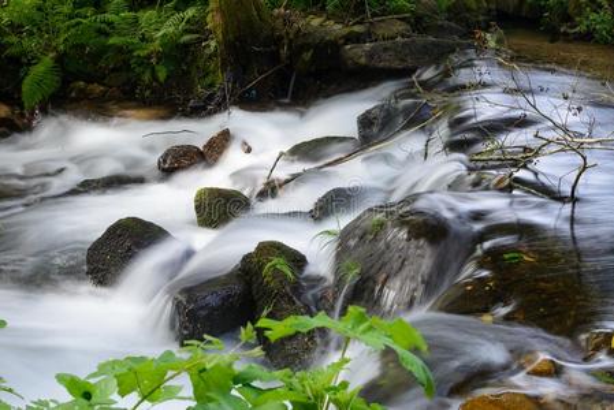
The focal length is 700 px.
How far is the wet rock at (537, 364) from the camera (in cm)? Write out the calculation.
Edge pixels: (522, 362), (556, 369)
Actual span ≈ 14.1 cm
Apparent span = √((556 - 522)² + (369 - 362)²) = 35 px
Distance = focal length × actual span / apparent span = 700 × 14.1 / 35 = 282.0 cm
